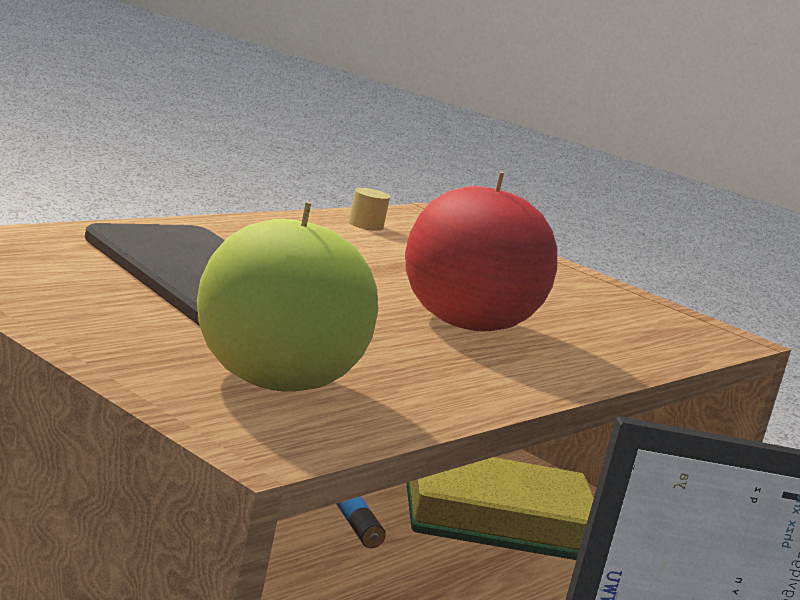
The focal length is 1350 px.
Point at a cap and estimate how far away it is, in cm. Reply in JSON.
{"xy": [369, 209], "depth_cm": 86.8}
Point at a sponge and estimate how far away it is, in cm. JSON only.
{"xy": [504, 506], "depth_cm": 77.1}
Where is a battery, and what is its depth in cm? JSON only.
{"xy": [363, 522], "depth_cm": 74.3}
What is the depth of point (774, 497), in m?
0.51
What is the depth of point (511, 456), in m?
0.91
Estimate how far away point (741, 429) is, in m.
0.82
